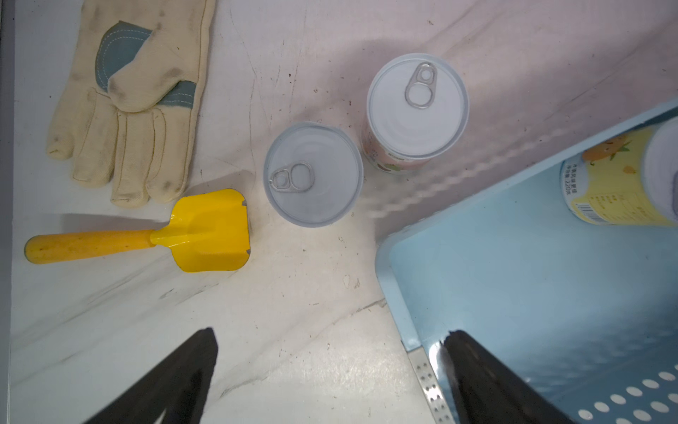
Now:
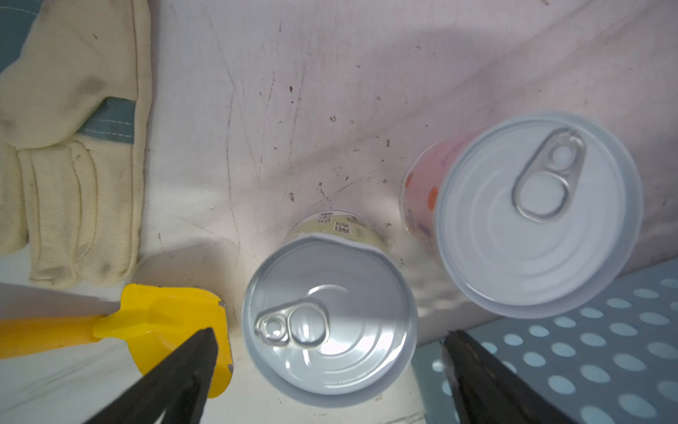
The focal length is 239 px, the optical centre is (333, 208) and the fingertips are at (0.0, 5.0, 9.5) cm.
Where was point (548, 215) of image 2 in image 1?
[425, 104]
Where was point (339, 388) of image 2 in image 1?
[322, 219]
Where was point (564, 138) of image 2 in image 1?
[425, 66]
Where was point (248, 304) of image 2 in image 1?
[267, 167]
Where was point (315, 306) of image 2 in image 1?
[305, 166]
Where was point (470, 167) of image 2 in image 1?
[382, 83]
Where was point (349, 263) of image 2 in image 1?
[323, 139]
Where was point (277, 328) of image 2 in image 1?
[283, 180]
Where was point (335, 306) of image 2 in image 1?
[317, 166]
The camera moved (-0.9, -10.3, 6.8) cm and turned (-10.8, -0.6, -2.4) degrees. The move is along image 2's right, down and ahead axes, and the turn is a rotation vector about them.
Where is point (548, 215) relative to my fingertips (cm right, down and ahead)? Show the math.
Same point in image 1: (425, 104)
Lens distortion: small, but non-square pixels can throw off triangulation
Depth: about 9.2 cm
Right of the camera = (x - centre x) * depth / focal length = (548 - 333) * 9.2 / 239 = 8.3 cm
Down from the camera = (y - centre y) * depth / focal length = (215 - 208) * 9.2 / 239 = 0.3 cm
Offset = (right, down, depth) - fingertips = (8.3, 0.3, 9.2) - (0.0, 5.0, 9.5) = (8.3, -4.7, -0.3) cm
Between the fingers? no
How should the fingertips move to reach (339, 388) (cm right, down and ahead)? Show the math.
Same point in image 1: (322, 219)
Lens distortion: small
With the camera's turn undone = (322, 219) rotated by (10.8, 0.6, 2.4) degrees = (325, 173)
Parallax in y = 173 - 388 = -215 px
Pixels from centre = 173 - 208 = -35 px
Depth = (focal length * move down - pixels from centre * move ahead) / parallax = (239 * (-10.3) - (-35) * 6.8) / (-215) = (-2461.7 - (-238)) / (-215) = -2223.7 / (-215) = 10.3 cm
Right of the camera: about 0.3 cm
Down from the camera: about 7.3 cm
Offset = (right, down, depth) - fingertips = (0.3, 7.3, 10.3) - (0.0, 5.0, 9.5) = (0.3, 2.3, 0.8) cm
Between the fingers? no
